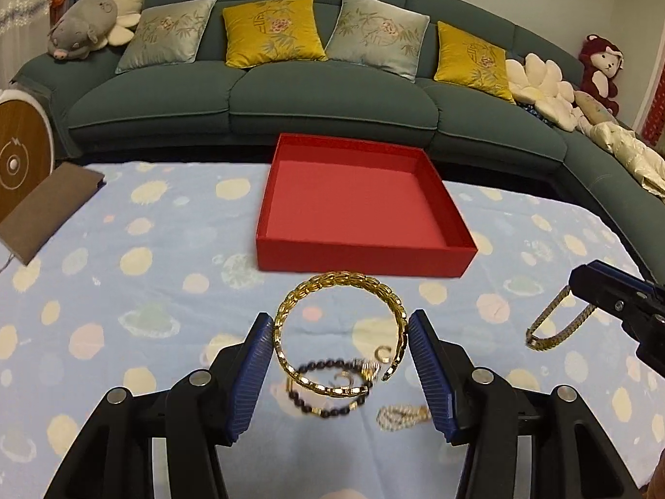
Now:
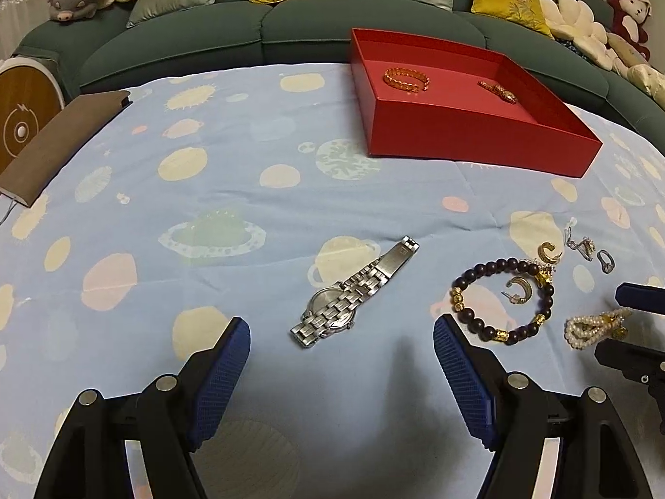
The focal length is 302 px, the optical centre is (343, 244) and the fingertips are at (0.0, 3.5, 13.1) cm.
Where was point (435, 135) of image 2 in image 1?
[305, 260]
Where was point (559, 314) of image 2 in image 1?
[376, 402]
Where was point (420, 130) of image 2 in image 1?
[293, 257]
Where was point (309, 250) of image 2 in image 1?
[203, 340]
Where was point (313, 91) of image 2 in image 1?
[238, 198]
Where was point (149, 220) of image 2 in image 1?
[112, 303]
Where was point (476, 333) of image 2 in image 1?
[299, 408]
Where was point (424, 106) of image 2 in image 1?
[293, 242]
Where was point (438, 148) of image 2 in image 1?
[314, 265]
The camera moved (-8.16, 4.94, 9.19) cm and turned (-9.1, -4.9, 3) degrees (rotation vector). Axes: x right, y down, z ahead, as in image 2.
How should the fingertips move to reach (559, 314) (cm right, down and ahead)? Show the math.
Same point in image 1: (376, 402)
Lens distortion: too large to triangulate
Depth ≈ 15.1 cm
Right of the camera ≈ 13.7 cm
Down from the camera ≈ 4.4 cm
Offset = (right, down, depth) - fingertips = (13.7, 4.4, 15.1) - (0.0, 3.5, 13.1) = (13.7, 0.9, 2.0) cm
Between the fingers? no
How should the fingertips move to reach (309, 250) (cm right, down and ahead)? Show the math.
Same point in image 1: (203, 340)
Lens distortion: too large to triangulate
Depth ≈ 17.1 cm
Right of the camera = (x - centre x) * depth / focal length = (309 - 343) * 17.1 / 302 = -1.9 cm
Down from the camera = (y - centre y) * depth / focal length = (250 - 244) * 17.1 / 302 = 0.3 cm
Offset = (right, down, depth) - fingertips = (-1.9, 0.3, 17.1) - (0.0, 3.5, 13.1) = (-1.9, -3.2, 4.0) cm
Between the fingers? no
